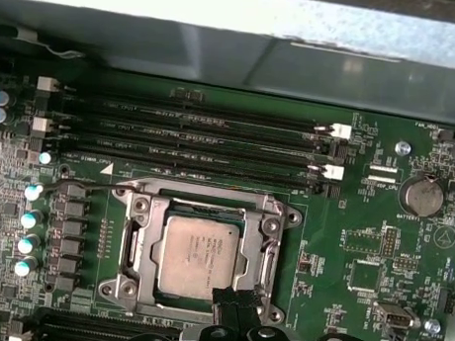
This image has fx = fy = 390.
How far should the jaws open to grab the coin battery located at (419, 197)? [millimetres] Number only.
23
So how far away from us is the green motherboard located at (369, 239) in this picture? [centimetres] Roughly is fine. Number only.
21
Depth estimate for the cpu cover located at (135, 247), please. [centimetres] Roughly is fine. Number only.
21
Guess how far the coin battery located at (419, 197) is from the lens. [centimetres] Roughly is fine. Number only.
21
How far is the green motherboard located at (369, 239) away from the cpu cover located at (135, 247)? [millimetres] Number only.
127
